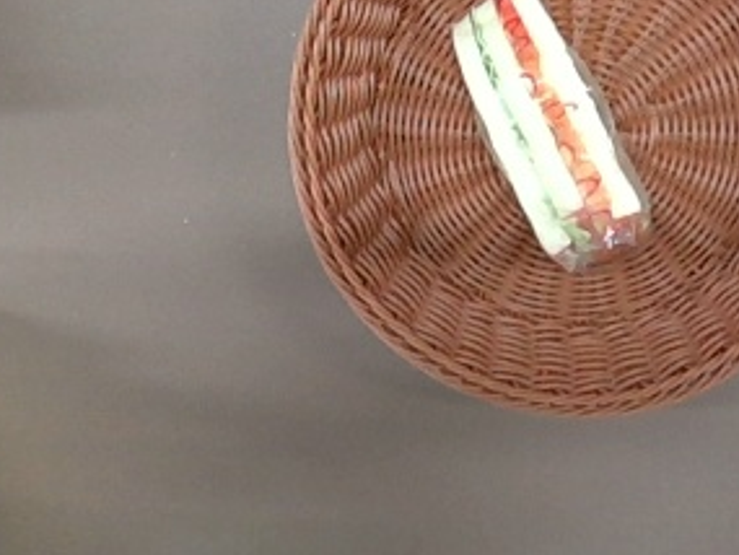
camera-nearest of the surface at (592, 143) and the surface at (475, 530)	the surface at (592, 143)
closer to camera (the surface at (410, 483) vs the surface at (626, 40))	the surface at (626, 40)
depth reading for the surface at (657, 283)	54.9 cm
